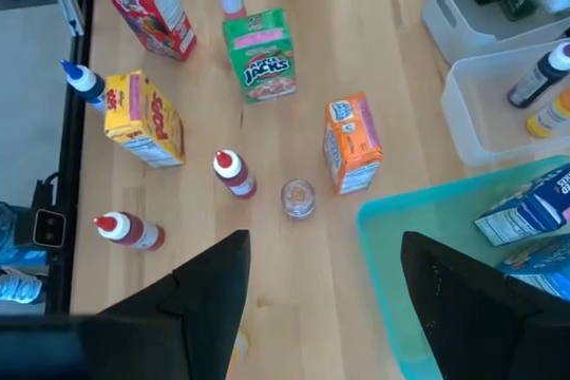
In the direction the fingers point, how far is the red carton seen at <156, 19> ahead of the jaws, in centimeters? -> 39.1 centimeters.
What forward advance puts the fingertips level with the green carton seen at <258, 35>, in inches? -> 12.2 inches.
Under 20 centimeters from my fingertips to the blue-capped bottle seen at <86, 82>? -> No.
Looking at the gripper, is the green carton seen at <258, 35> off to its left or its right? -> Left.
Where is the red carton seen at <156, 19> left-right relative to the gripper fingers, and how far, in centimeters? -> Left 19.2 centimeters.
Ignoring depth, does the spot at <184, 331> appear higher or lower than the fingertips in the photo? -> Lower.
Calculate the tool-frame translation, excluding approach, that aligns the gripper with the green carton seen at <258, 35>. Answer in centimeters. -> Left 5.4 centimeters, then up 8.0 centimeters.
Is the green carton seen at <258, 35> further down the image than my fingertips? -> No.
